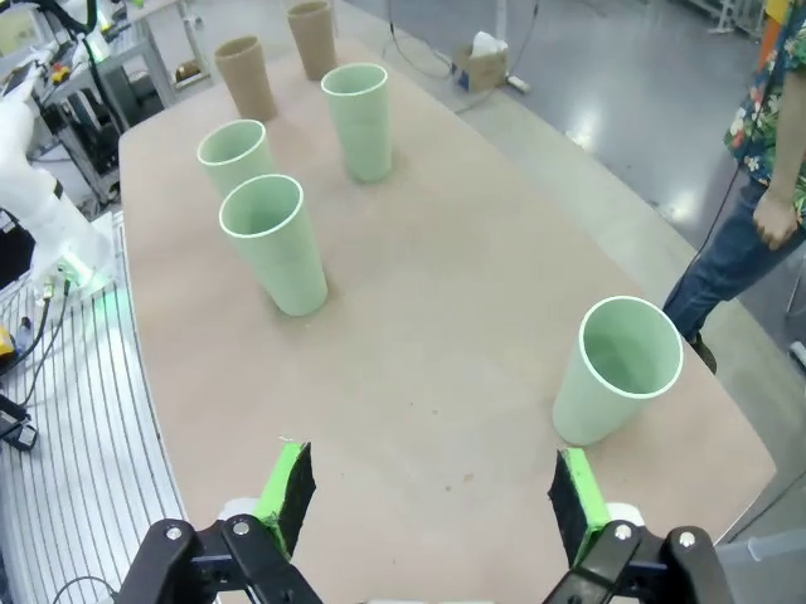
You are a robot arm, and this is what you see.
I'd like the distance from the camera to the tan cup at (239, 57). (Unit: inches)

Roughly 25.1 in

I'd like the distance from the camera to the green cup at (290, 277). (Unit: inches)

Roughly 18.5 in

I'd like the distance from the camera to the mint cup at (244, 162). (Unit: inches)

Roughly 18.8 in

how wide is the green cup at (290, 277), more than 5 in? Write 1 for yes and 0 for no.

0

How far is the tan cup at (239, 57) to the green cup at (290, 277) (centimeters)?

Roughly 45.7 cm

